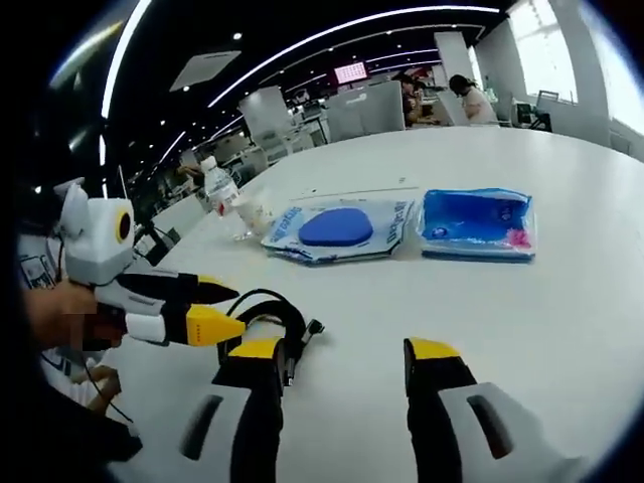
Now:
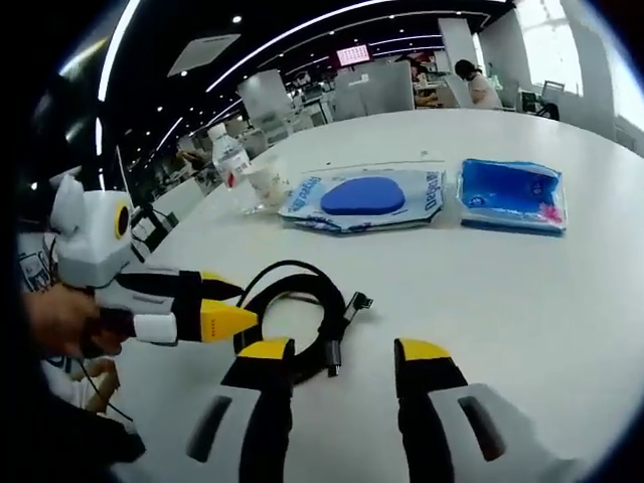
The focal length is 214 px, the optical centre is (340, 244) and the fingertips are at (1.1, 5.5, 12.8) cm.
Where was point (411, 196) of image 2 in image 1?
[378, 228]
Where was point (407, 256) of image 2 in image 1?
[365, 287]
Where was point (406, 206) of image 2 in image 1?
[372, 238]
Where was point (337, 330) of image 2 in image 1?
[297, 350]
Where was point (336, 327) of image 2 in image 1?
[296, 348]
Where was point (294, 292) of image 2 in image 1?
[269, 315]
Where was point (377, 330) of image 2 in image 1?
[335, 352]
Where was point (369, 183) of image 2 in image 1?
[343, 214]
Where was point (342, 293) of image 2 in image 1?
[304, 318]
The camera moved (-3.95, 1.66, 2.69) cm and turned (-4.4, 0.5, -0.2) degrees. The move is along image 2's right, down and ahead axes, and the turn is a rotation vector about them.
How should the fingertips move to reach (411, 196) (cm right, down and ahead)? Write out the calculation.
Same point in image 1: (378, 228)
Lens distortion: too large to triangulate
Depth ≈ 24.9 cm
Right of the camera ≈ 8.7 cm
Down from the camera ≈ -5.9 cm
From the fingertips = (right, down, depth) − fingertips = (8.7, -5.9, 24.9) − (1.1, 5.5, 12.8) = (7.6, -11.4, 12.1) cm
Between the fingers? no
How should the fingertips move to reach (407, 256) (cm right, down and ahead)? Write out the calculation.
Same point in image 1: (365, 287)
Lens distortion: small
With the camera's turn undone = (365, 287) rotated by (4.4, -0.5, 0.2) degrees = (363, 270)
Shift in x = 363 − 407 = -44 px
Pixels from centre = 363 − 340 = 23 px
Depth = (focal length × move right − pixels from centre × move ahead) ÷ shift = (214 × (-3.95) − 23 × 2.69) ÷ (-44) = (-845.3 − 61.87) ÷ (-44) = -907.17 ÷ (-44) = 20.6 cm
Right of the camera ≈ 6.6 cm
Down from the camera ≈ 1.1 cm
From the fingertips = (right, down, depth) − fingertips = (6.6, 1.1, 20.6) − (1.1, 5.5, 12.8) = (5.5, -4.4, 7.8) cm
Between the fingers? no
